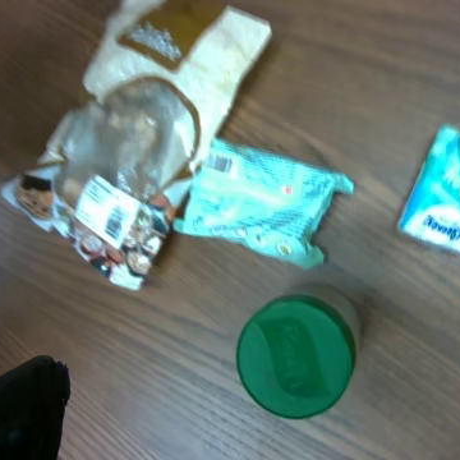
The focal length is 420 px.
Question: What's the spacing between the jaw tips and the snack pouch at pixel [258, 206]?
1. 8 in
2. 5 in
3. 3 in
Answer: 1.

